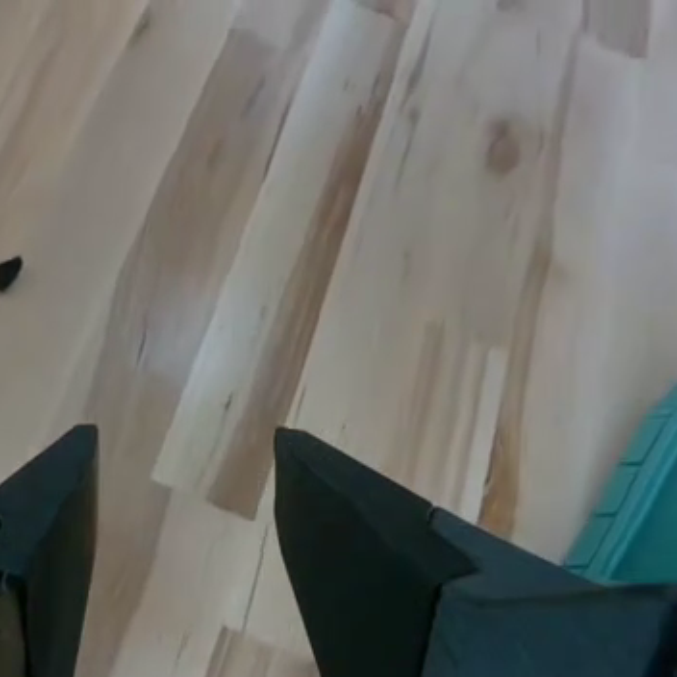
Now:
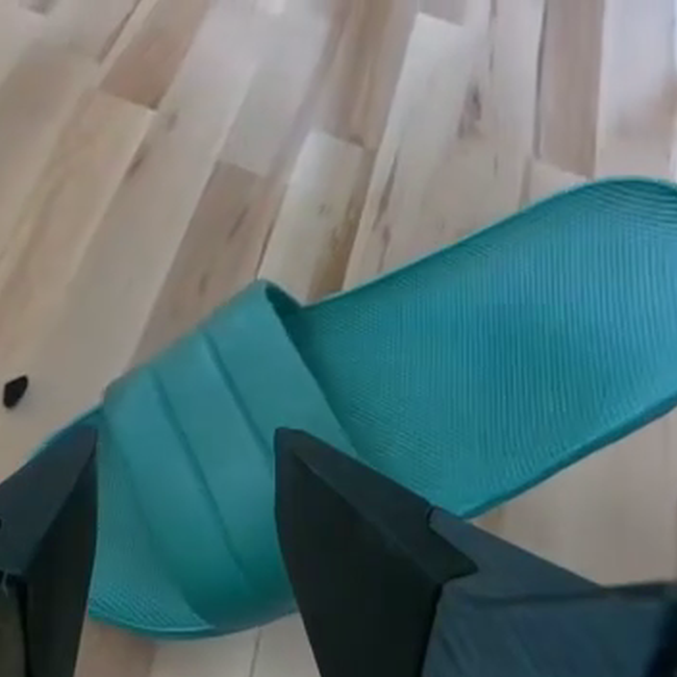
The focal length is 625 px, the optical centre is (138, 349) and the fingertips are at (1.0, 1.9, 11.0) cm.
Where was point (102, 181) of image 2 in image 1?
[106, 43]
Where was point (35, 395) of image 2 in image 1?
[29, 279]
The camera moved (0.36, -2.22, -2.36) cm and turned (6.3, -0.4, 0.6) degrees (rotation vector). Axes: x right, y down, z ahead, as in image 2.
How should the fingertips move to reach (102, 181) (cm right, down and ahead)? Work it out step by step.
In image 1: (106, 43)
Lens distortion: small
Without the rotation = (106, 43) rotated by (-6.3, 0.4, -0.6) degrees = (109, 125)
Disparity in y = 125 − 181 = -56 px
Pixels from centre = 125 − 349 = -224 px
Depth = (focal length × move down − pixels from centre × move ahead) / disparity = (625 × (-2.22) − (-224) × (-2.36)) / (-56) = (-1387.5 − 528.64) / (-56) = -1916.14 / (-56) = 34.2 cm
Right of the camera = (x − centre x) × depth / focal length = (102 − 138) × 34.2 / 625 = -2.0 cm
Down from the camera = (y − centre y) × depth / focal length = (181 − 349) × 34.2 / 625 = -9.2 cm
Offset = (right, down, depth) − fingertips = (-2.0, -9.2, 34.2) − (1.0, 1.9, 11.0) = (-3.0, -11.1, 23.2) cm
Between the fingers? no
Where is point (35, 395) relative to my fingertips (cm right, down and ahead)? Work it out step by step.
In image 1: (29, 279)
Lens distortion: small
Without the rotation = (29, 279) rotated by (-6.3, 0.4, -0.6) degrees = (34, 349)
Disparity in y = 349 − 395 = -46 px
Pixels from centre = 349 − 349 = 0 px
Depth = (focal length × move down − pixels from centre × move ahead) / disparity = (625 × (-2.22) − 0 × (-2.36)) / (-46) = (-1387.5 − 0) / (-46) = -1387.5 / (-46) = 30.2 cm
Right of the camera = (x − centre x) × depth / focal length = (35 − 138) × 30.2 / 625 = -5.0 cm
Down from the camera = (y − centre y) × depth / focal length = (395 − 349) × 30.2 / 625 = 2.2 cm
Offset = (right, down, depth) − fingertips = (-5.0, 2.2, 30.2) − (1.0, 1.9, 11.0) = (-6.0, 0.3, 19.2) cm
Between the fingers? no
